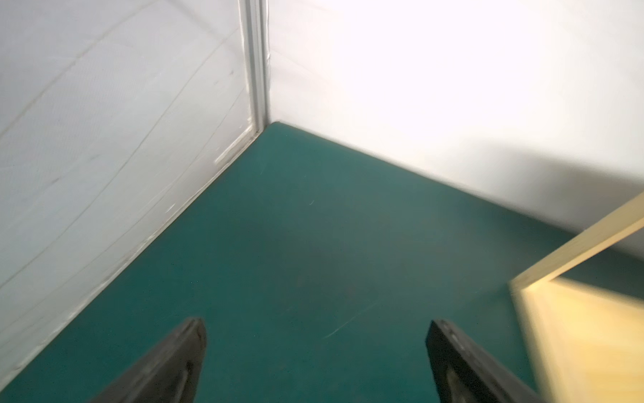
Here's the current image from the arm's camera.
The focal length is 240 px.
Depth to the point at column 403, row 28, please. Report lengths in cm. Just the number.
31
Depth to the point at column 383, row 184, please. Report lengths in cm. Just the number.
42
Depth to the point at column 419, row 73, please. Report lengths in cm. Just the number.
33
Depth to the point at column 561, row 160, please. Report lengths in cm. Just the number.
34
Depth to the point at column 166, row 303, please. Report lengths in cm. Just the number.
26
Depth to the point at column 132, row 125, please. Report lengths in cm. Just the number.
28
